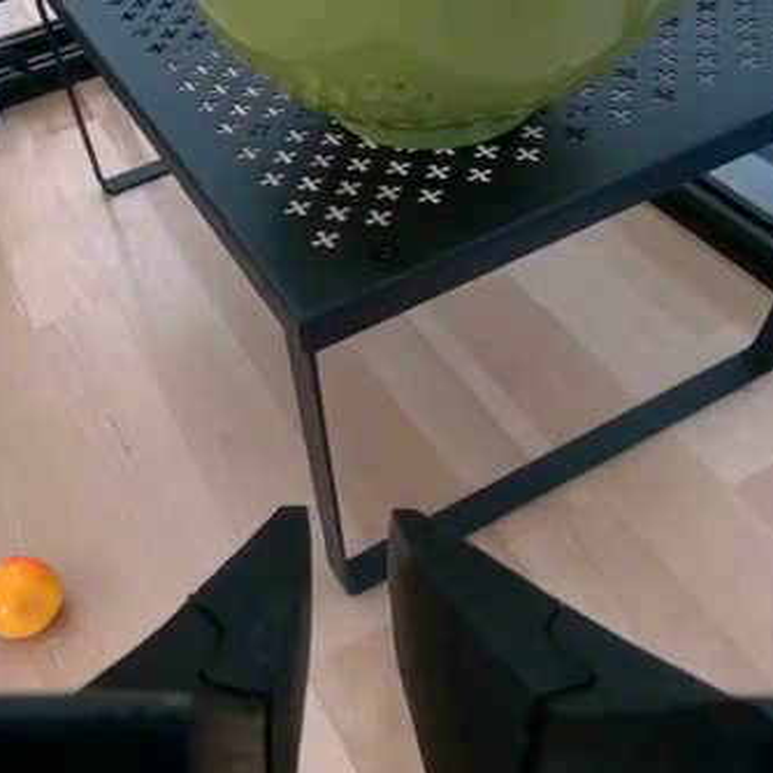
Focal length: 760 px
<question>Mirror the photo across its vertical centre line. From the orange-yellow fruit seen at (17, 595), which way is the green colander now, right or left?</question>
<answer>Left.</answer>
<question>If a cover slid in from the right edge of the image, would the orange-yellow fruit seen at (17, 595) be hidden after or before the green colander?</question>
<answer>After.</answer>
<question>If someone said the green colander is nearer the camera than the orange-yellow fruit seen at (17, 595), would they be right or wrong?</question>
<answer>Right.</answer>
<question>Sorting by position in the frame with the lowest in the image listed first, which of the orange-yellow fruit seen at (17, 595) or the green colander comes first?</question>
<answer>The orange-yellow fruit.</answer>
